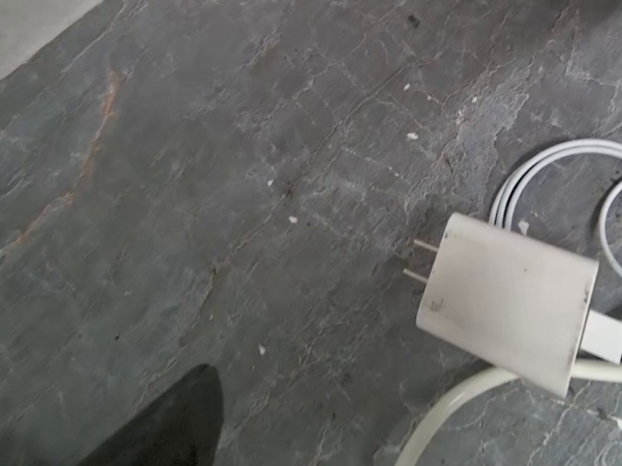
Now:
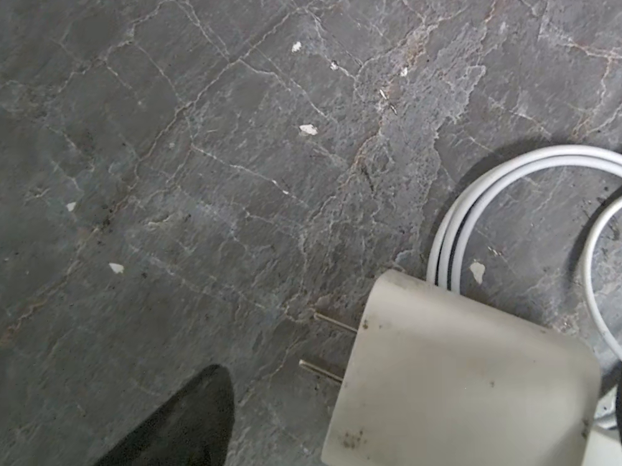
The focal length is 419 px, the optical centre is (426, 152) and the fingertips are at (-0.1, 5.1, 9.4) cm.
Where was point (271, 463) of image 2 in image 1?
[380, 351]
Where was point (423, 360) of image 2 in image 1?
[480, 255]
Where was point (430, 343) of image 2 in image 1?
[484, 246]
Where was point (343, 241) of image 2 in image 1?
[432, 205]
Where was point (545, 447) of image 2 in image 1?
[561, 311]
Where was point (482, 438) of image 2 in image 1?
[519, 305]
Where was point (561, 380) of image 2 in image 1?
[572, 270]
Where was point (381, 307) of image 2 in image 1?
[454, 227]
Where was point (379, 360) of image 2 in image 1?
[453, 257]
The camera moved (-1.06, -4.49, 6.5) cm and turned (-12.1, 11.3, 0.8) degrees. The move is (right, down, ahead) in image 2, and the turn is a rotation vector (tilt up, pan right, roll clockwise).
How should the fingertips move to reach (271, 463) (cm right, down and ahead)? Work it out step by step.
Same point in image 1: (380, 351)
Lens distortion: small
With the camera's turn undone = (380, 351) rotated by (12.1, -11.3, -0.8) degrees = (302, 258)
Parallax in y = 258 - 463 = -205 px
Pixels from centre = 258 - 152 = 106 px
Depth = (focal length · move down - pixels from centre · move ahead) / parallax = (419 · (-4.49) - 106 · 6.5) / (-205) = (-1881.31 - 689) / (-205) = -2570.31 / (-205) = 12.5 cm
Right of the camera ≈ -4.6 cm
Down from the camera ≈ 8.7 cm
Offset = (right, down, depth) - fingertips = (-4.6, 8.7, 12.5) - (-0.1, 5.1, 9.4) = (-4.5, 3.6, 3.1) cm
Between the fingers? no
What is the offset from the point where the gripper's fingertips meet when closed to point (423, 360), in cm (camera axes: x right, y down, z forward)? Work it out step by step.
Same point in image 1: (480, 255)
Lens distortion: small
With the camera's turn undone = (480, 255) rotated by (12.1, -11.3, -0.8) degrees = (397, 164)
Parallax in y = 164 - 360 = -196 px
Pixels from centre = 164 - 152 = 12 px
Depth = (focal length · move down - pixels from centre · move ahead) / parallax = (419 · (-4.49) - 12 · 6.5) / (-196) = (-1881.31 - 78) / (-196) = -1959.31 / (-196) = 10.0 cm
Right of the camera ≈ -0.1 cm
Down from the camera ≈ 4.6 cm
Offset = (right, down, depth) - fingertips = (-0.1, 4.6, 10.0) - (-0.1, 5.1, 9.4) = (0.0, -0.5, 0.6) cm
Between the fingers? maybe
